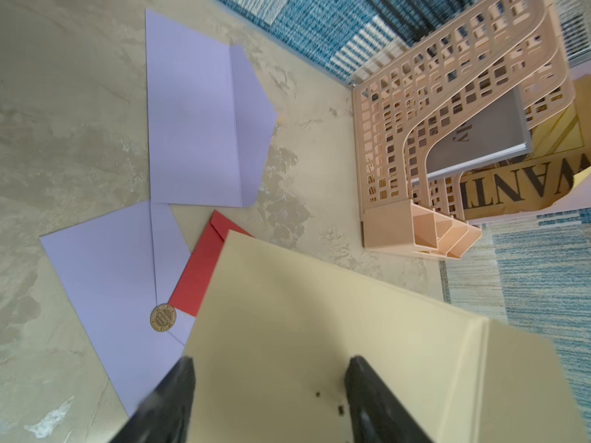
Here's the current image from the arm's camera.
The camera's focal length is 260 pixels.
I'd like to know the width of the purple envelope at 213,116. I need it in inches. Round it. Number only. 6
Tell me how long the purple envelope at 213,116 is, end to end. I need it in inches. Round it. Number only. 8
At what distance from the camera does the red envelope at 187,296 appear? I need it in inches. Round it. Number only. 11
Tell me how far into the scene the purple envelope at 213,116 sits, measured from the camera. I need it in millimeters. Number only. 324
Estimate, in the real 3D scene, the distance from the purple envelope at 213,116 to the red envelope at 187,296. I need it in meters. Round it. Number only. 0.21
